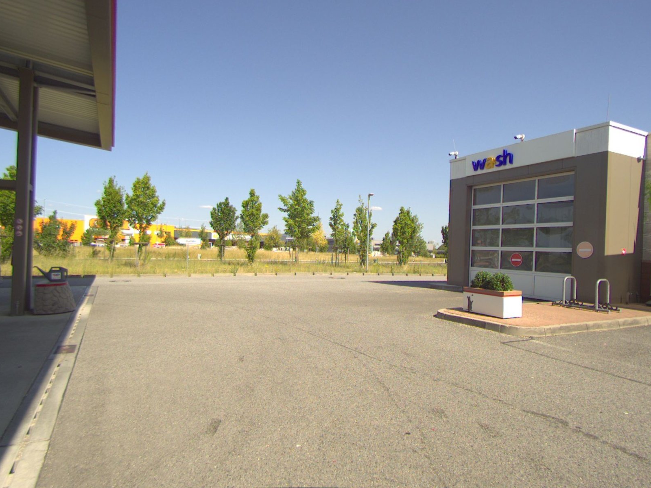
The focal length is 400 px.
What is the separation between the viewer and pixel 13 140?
24.7 feet

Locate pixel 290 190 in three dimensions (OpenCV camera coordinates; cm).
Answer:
(-315, -461, 3585)

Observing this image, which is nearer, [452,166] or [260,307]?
[260,307]

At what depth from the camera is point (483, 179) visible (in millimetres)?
13641

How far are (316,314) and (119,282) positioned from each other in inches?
343

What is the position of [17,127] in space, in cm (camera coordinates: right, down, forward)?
(-600, -218, 755)

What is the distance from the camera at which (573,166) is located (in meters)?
10.9

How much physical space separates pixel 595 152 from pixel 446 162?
4835 mm

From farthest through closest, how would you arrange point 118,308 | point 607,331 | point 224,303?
point 224,303
point 118,308
point 607,331

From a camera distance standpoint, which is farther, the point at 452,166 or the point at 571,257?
the point at 452,166

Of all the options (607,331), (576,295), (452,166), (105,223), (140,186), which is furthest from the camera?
(105,223)

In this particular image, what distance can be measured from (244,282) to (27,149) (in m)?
8.17

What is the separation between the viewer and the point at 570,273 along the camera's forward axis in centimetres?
1089

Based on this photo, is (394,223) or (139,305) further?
(394,223)

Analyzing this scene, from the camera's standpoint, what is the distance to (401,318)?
789cm

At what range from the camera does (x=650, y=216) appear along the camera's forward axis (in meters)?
10.9

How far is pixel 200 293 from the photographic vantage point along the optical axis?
1119 cm

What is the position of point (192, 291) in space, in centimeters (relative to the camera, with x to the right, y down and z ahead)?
(-393, 135, 1161)

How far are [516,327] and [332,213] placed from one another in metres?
28.0

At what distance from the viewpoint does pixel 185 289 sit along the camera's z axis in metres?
12.2

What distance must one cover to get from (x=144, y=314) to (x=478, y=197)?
12524 millimetres

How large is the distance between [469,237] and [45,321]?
1284 centimetres

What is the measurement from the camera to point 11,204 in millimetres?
7519
